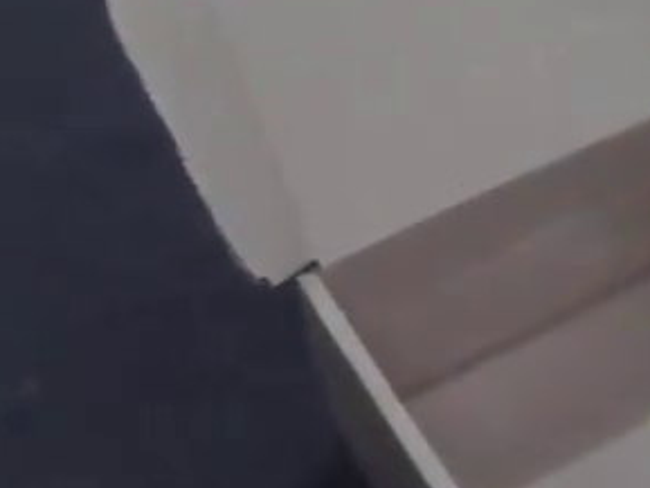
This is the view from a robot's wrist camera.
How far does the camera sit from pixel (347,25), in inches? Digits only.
14.1

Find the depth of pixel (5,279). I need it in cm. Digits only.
48.6

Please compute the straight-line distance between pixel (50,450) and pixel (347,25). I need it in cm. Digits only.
18.9

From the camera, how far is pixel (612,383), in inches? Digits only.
16.7

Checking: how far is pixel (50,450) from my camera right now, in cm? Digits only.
43.4

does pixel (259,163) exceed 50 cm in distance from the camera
No.

